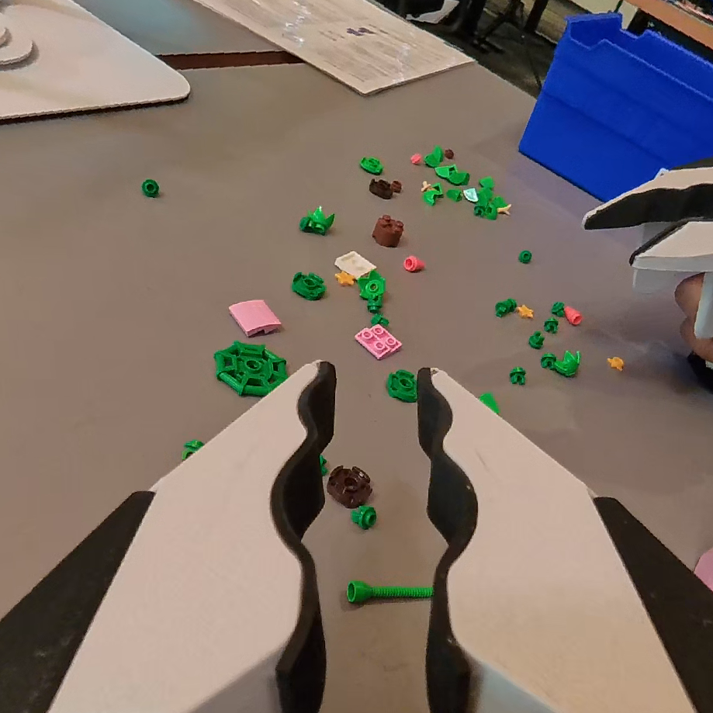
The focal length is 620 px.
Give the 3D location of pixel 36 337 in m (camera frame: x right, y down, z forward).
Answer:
(-0.113, -0.005, 0.231)

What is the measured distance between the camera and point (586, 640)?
0.068 metres

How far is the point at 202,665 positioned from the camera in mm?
66

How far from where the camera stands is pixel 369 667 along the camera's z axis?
6.82 inches

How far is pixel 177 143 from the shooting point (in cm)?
37.2

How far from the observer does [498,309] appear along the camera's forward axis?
13.71 inches

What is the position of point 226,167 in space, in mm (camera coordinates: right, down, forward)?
(-72, -102, 372)

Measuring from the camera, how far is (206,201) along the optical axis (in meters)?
0.338

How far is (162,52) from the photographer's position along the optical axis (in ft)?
1.523

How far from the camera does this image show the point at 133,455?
8.04 inches

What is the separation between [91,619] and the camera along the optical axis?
0.240 feet
